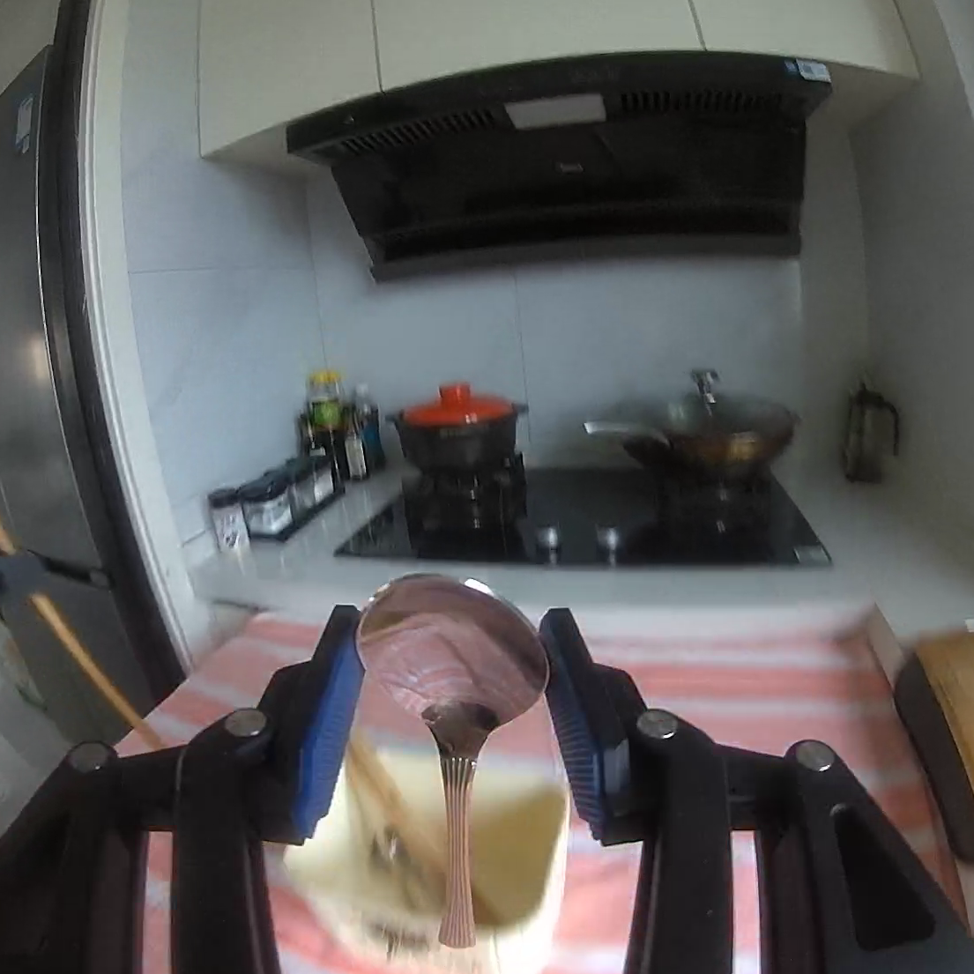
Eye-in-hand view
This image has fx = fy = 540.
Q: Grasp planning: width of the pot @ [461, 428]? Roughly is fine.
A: ~202 millimetres
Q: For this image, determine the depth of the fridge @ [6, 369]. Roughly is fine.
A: ~801 millimetres
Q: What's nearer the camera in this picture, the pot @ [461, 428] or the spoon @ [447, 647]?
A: the spoon
